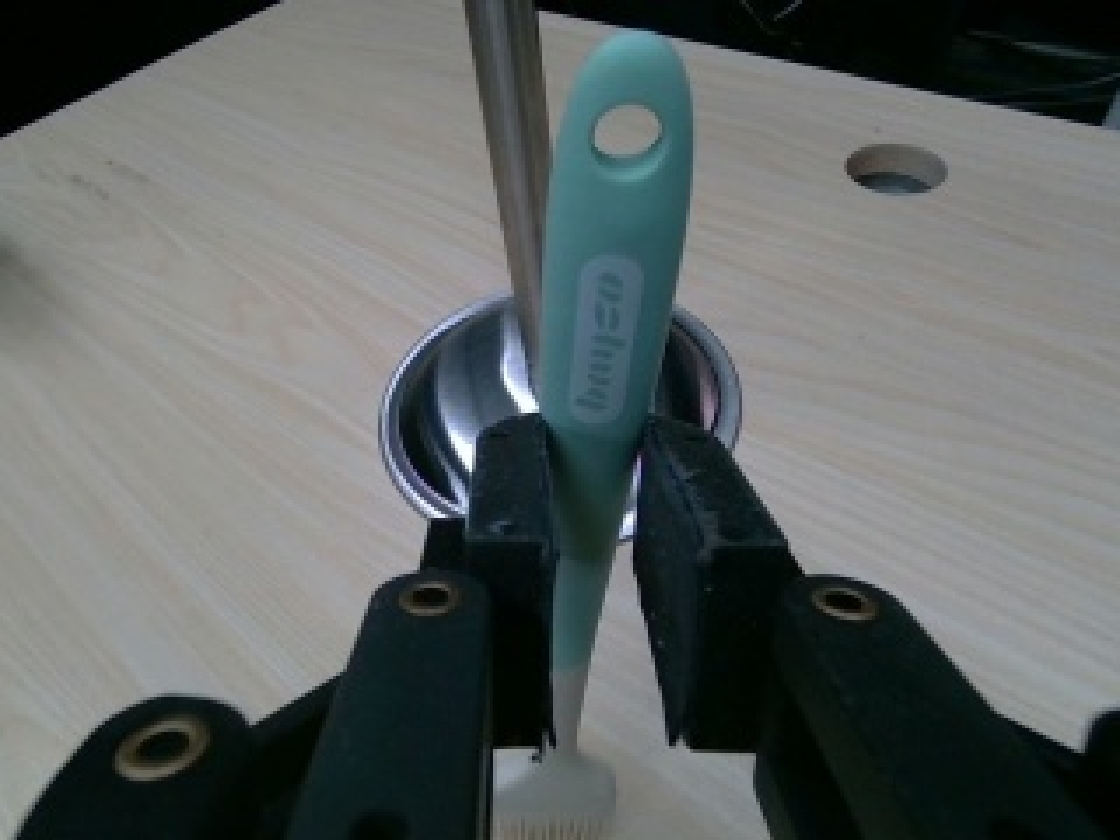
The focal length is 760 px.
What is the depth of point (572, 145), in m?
0.082
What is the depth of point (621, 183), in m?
0.082
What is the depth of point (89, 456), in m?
0.333
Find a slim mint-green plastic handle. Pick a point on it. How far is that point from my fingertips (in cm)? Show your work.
Where the fingertips would meet: at (576, 478), depth ≈ 11.2 cm
Slim mint-green plastic handle: at (617, 197), depth ≈ 8.2 cm
Forward = object depth - fingertip depth = 8.2 - 11.2 = -3.0 cm
Right of the fingertips ≈ 0.2 cm
Down from the fingertips ≈ -3.3 cm
Distance = sqrt(forward^2 + right^2 + down^2) = sqrt((-3.0)^2 + 0.2^2 + (-3.3)^2) = 4.5 cm
